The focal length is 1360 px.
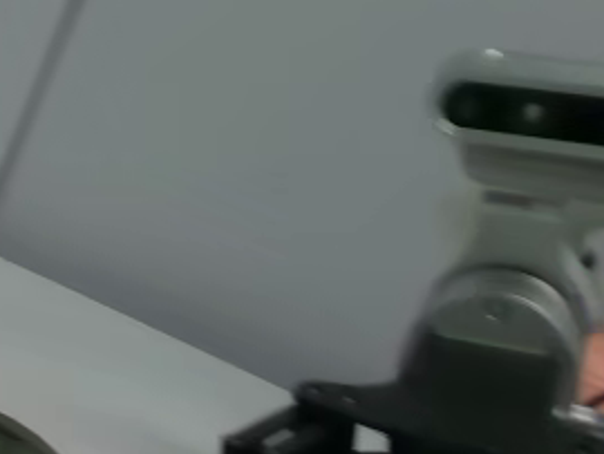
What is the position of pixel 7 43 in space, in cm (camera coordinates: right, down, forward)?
(-19.4, -12.1, 88.2)

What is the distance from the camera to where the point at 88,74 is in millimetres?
880

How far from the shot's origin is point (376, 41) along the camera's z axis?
861 millimetres

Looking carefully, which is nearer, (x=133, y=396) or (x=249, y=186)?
(x=133, y=396)

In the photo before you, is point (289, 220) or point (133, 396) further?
point (289, 220)

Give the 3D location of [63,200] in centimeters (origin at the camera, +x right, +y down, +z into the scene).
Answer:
(-15.7, -1.7, 89.3)

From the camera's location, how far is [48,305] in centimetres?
81.8

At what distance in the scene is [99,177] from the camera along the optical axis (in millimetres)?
888

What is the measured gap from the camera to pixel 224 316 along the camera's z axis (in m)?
0.893

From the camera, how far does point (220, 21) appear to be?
34.18 inches

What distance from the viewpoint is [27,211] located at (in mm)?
896

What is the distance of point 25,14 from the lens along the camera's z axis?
878mm

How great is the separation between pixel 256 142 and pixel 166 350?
14.6 cm

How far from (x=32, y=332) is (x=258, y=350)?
184 mm

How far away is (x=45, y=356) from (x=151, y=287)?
17.7cm

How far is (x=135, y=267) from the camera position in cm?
89.4

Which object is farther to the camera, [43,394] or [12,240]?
[12,240]

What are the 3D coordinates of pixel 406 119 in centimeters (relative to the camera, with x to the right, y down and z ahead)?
(6.5, -6.8, 86.6)

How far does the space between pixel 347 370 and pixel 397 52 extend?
204mm

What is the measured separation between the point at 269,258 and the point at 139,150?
0.109m

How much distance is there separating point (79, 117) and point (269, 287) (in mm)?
167
